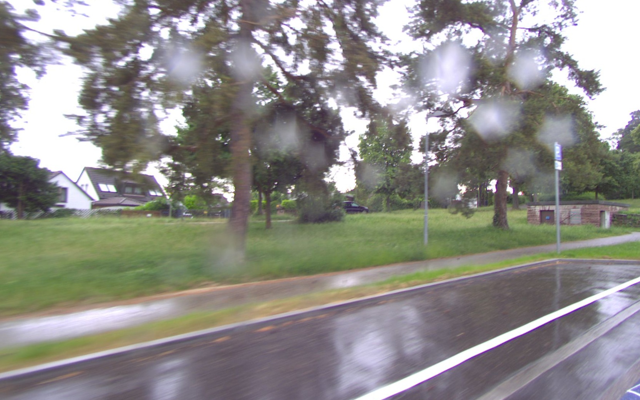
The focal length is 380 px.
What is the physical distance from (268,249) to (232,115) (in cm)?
474

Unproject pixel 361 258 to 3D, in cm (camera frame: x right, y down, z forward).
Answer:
(111, 148, 997)

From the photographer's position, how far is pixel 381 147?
118 ft

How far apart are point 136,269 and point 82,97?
4079mm

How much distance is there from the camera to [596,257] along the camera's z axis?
961cm

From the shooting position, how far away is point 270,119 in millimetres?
11788

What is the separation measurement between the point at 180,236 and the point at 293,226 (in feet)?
21.5

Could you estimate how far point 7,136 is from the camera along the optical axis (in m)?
16.6

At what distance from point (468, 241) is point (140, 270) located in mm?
10999

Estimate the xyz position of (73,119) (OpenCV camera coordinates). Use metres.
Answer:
(-5.52, -1.74, 8.76)

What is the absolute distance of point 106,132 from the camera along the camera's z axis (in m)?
8.46

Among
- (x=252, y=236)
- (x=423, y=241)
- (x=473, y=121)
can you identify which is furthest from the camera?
(x=252, y=236)

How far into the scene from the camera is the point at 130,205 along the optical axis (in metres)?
43.1

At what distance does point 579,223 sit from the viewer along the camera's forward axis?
20768mm

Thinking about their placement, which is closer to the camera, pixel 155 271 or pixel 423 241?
pixel 155 271

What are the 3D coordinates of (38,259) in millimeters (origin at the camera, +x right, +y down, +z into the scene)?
(-7335, 1509, 10238)

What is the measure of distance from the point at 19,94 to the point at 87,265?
504 inches

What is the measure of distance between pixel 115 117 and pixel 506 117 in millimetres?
10877

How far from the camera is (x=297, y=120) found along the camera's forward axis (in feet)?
39.0

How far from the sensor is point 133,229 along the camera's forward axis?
19011 mm

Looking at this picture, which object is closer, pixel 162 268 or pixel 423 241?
pixel 162 268

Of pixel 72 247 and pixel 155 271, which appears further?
pixel 72 247

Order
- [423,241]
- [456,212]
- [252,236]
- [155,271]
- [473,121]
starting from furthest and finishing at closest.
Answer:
[252,236] → [456,212] → [423,241] → [473,121] → [155,271]
